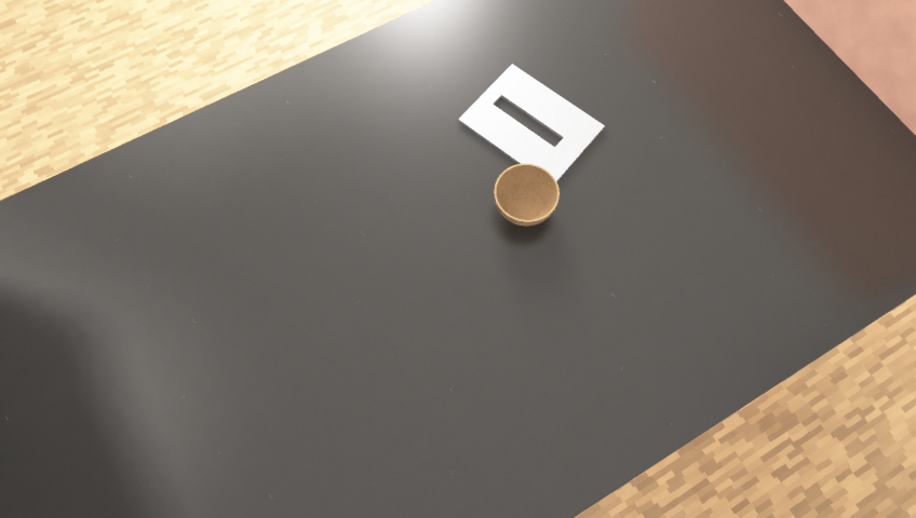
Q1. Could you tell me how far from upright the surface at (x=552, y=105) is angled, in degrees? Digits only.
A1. 90

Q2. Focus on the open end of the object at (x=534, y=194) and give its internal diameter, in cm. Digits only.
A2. 10

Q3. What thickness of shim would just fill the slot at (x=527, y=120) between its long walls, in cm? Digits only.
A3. 3

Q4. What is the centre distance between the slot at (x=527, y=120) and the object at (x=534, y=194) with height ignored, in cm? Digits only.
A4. 17

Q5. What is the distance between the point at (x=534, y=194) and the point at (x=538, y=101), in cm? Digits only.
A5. 19

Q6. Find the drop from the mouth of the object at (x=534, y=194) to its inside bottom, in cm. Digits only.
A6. 5

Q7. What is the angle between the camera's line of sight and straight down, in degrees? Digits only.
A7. 20

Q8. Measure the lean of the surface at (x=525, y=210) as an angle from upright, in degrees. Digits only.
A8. 90

